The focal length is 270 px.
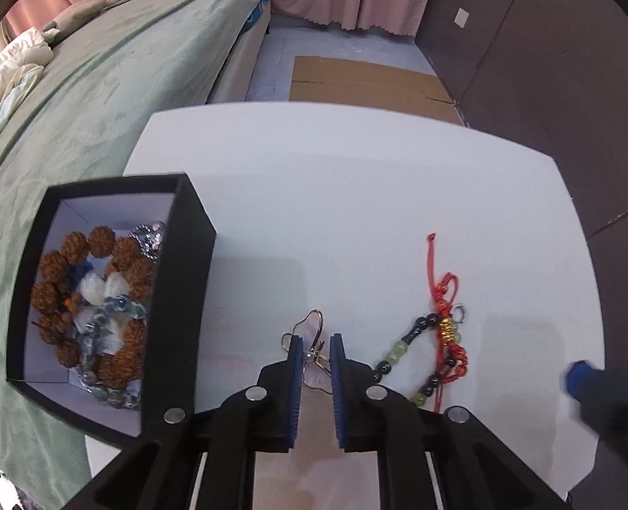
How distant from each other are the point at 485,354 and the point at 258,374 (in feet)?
0.460

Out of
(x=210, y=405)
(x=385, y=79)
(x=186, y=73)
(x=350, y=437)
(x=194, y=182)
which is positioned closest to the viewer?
(x=350, y=437)

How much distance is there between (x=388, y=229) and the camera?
0.164 metres

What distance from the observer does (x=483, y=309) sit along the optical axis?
149mm

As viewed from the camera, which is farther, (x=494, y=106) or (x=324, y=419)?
(x=494, y=106)

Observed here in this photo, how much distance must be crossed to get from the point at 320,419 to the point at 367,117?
220 millimetres

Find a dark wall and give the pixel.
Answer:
(557, 60)

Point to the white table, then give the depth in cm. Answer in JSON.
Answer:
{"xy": [338, 217], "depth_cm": 16.5}

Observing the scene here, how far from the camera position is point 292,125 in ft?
0.632

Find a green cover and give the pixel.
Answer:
[97, 103]

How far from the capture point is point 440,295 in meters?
0.149

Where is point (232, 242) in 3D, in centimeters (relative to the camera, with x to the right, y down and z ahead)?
(-4.8, -0.8, 15.6)

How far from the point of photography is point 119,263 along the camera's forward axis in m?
0.121

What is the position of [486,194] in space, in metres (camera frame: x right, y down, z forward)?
(0.139, -0.051, 0.183)

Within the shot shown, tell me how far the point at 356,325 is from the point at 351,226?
0.197ft

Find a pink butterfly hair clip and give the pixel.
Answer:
(311, 358)

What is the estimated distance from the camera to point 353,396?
7.4 cm

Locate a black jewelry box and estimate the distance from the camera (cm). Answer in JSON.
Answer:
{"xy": [184, 305], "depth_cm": 11.4}

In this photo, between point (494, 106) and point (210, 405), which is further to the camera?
point (494, 106)

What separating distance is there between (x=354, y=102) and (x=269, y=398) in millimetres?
1011

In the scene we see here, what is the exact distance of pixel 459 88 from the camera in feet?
2.806

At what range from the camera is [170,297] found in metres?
0.098
